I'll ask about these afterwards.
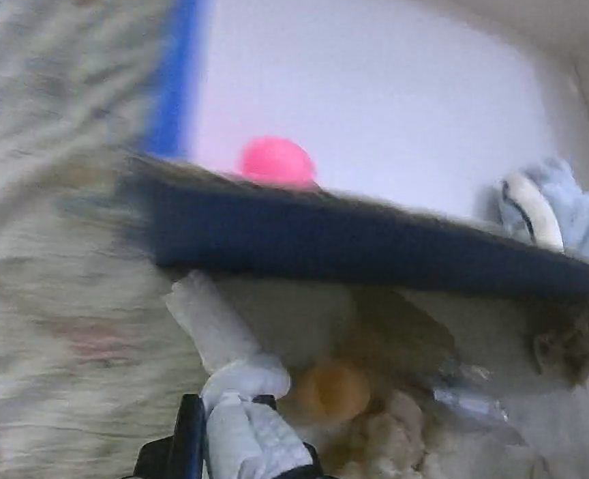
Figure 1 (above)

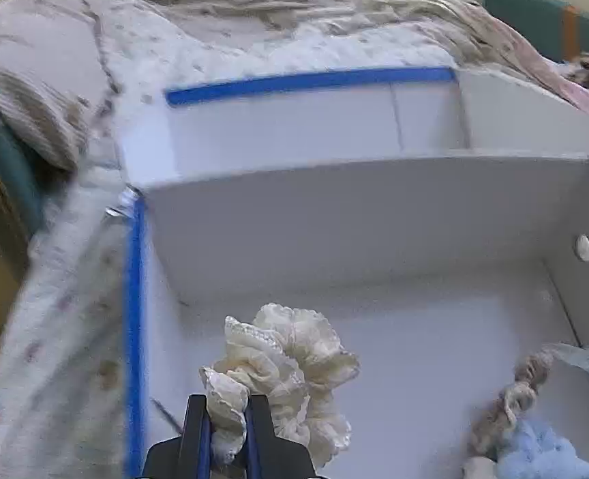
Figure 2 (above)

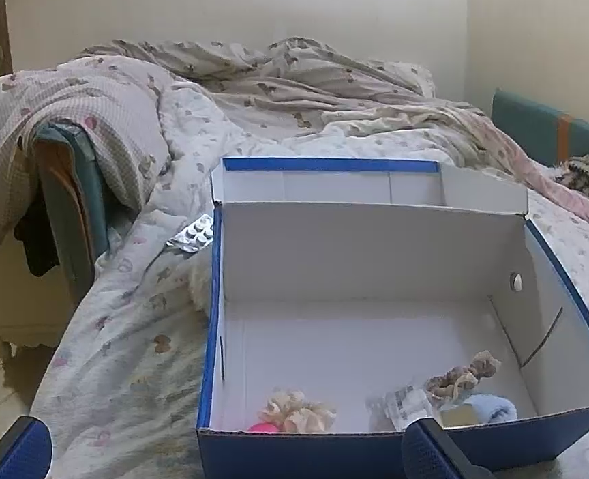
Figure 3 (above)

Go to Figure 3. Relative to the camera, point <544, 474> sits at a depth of 29.9 cm.
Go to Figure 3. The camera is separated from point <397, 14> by 171.1 cm.
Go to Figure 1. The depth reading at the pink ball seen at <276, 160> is 14.8 cm.
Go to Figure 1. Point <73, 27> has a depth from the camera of 19.8 cm.
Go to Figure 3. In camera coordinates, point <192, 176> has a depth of 76.7 cm.
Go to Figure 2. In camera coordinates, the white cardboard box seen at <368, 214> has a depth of 26.9 cm.
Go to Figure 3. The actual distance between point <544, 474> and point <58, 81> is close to 102.7 cm.
